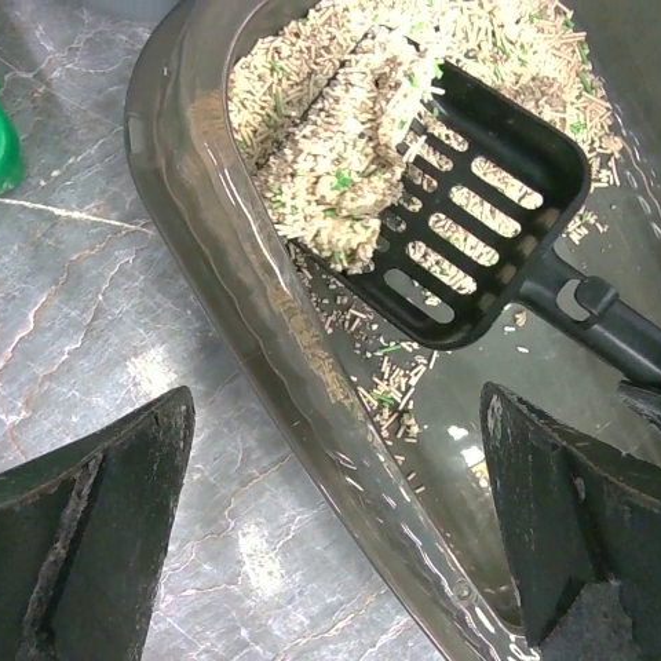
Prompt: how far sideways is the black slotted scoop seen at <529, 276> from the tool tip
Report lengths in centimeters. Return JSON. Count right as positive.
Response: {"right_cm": 7.5}

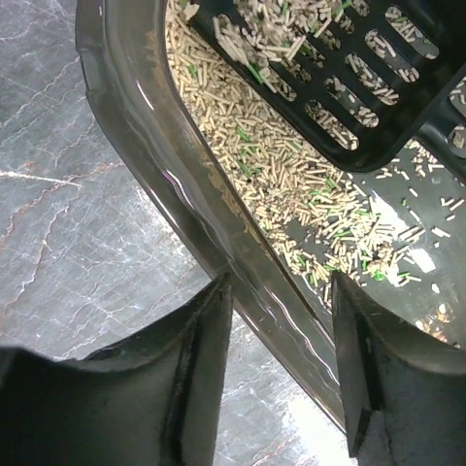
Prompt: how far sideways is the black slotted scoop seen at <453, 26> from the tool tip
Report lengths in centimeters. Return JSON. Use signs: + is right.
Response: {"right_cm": 8.7}

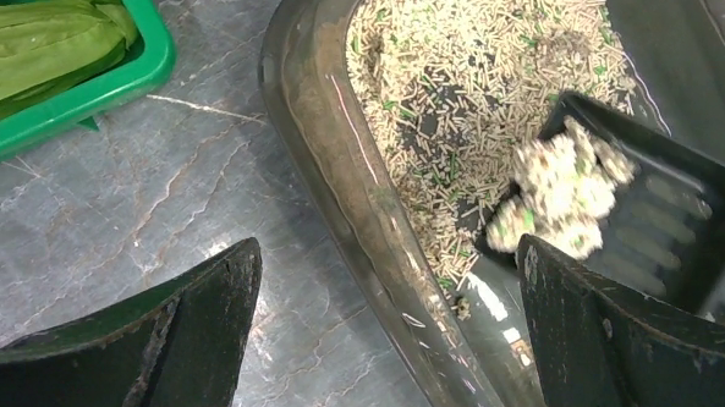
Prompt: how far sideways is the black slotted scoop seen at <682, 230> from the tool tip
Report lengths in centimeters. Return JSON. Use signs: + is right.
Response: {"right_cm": 15.0}

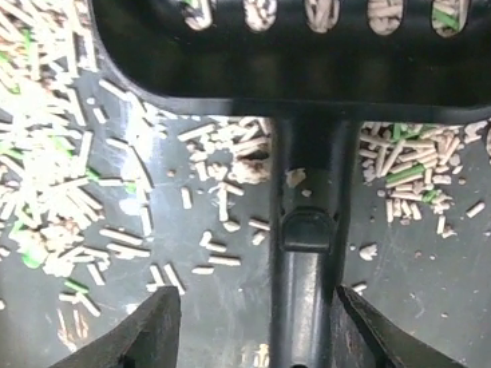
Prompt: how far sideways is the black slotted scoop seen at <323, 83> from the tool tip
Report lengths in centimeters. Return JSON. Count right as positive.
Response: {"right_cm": 1.7}

